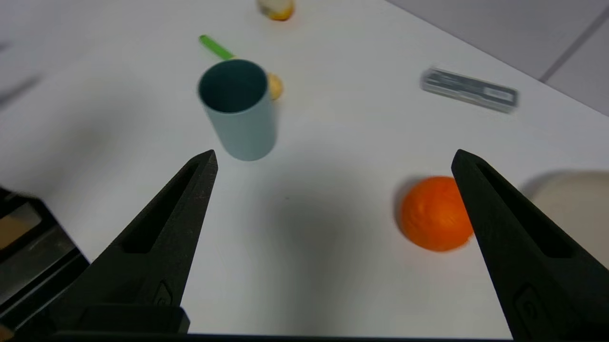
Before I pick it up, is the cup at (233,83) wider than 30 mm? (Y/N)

Y

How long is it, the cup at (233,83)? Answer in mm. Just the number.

118

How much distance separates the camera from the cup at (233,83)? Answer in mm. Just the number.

361

